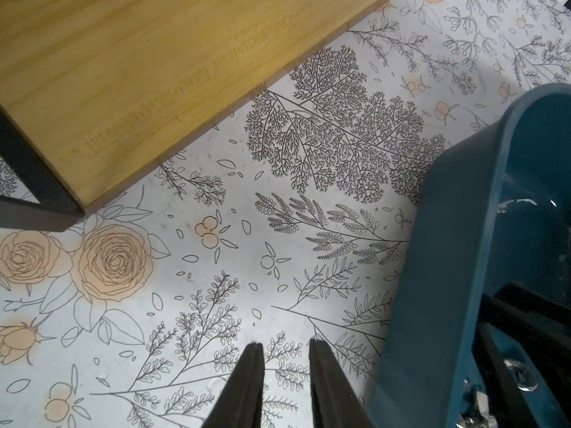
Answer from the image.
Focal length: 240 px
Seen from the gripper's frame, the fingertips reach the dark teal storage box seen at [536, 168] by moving 7.5in right, 1.4in up and 4.4in forward.
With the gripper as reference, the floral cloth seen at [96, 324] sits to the left.
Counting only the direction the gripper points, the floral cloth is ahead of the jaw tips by 1.0in.
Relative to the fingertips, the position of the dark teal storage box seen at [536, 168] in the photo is higher.
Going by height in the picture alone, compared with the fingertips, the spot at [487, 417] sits lower.
